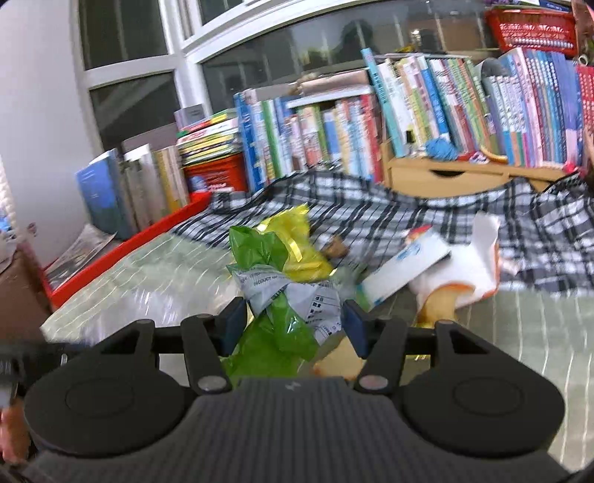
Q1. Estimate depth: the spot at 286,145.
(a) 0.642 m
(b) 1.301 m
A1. a

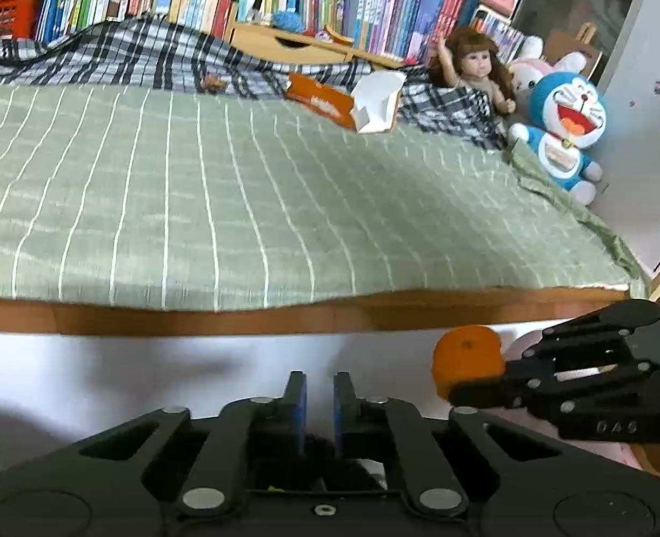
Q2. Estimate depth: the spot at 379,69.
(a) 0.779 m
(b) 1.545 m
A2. a

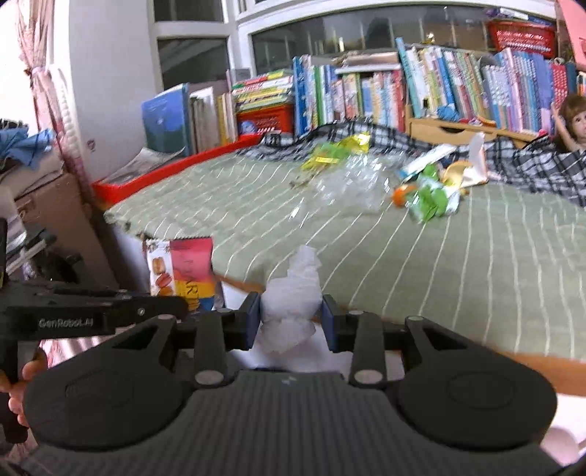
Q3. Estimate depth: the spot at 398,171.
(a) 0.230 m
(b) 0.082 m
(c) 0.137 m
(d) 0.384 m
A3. d

